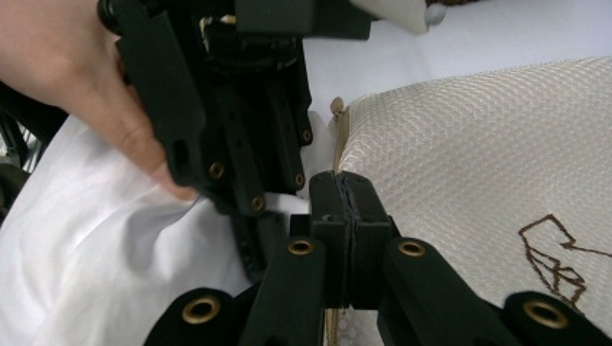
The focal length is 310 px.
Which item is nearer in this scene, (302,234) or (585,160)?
(302,234)

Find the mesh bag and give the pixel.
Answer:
(469, 166)

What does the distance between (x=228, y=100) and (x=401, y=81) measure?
0.196 meters

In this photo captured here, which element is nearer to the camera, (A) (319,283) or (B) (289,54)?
(A) (319,283)

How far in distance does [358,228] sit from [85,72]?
5.16 inches

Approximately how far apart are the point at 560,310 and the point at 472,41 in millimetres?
286

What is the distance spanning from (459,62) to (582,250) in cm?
16.7

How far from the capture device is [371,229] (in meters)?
0.076

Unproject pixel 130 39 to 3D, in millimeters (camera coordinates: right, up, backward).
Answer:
(-62, 47, -111)

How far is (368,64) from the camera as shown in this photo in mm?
284

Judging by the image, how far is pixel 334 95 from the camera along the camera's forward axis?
27.2 centimetres

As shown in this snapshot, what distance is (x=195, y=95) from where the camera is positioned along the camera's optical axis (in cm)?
10.9

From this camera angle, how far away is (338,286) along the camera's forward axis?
0.079 meters

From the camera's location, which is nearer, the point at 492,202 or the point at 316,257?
the point at 316,257

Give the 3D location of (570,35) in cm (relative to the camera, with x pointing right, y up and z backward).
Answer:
(22.8, 11.8, -26.8)

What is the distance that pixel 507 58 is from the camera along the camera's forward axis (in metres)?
0.266

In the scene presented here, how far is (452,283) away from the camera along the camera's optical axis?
0.194 feet

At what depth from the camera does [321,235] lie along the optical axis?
0.256 ft
